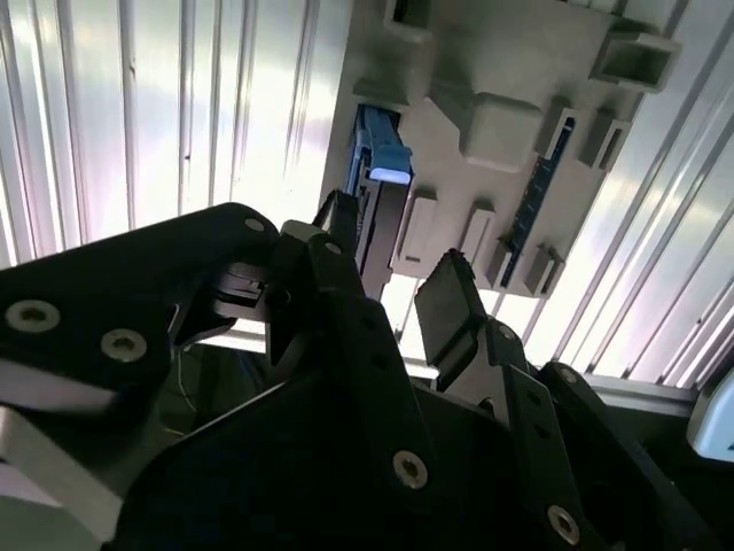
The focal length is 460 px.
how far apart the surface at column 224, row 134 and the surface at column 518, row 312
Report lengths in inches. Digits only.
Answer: 11.6
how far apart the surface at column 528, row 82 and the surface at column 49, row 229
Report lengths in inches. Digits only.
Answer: 15.4
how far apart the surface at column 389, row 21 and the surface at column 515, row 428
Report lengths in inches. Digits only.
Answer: 9.9
